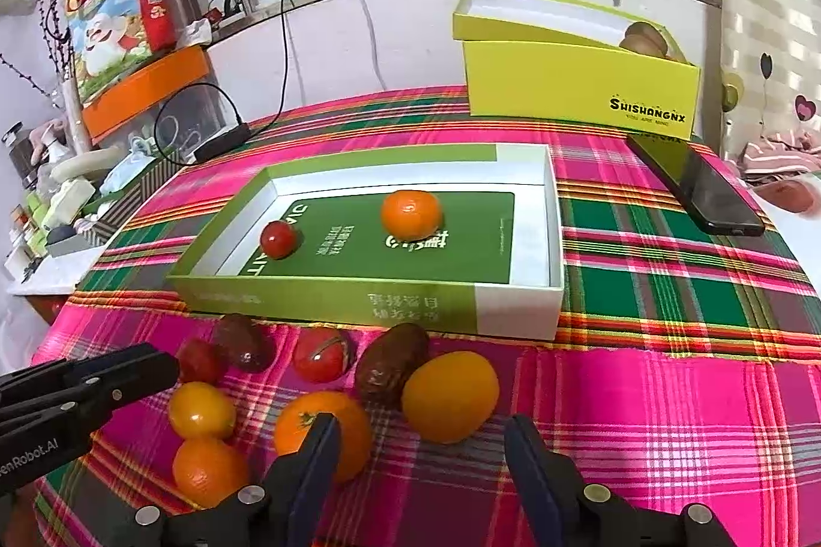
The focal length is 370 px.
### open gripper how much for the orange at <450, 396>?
3.9 cm

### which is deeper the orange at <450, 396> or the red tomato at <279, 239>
the red tomato

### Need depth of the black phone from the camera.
21.1 cm

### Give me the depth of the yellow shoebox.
29.7 cm

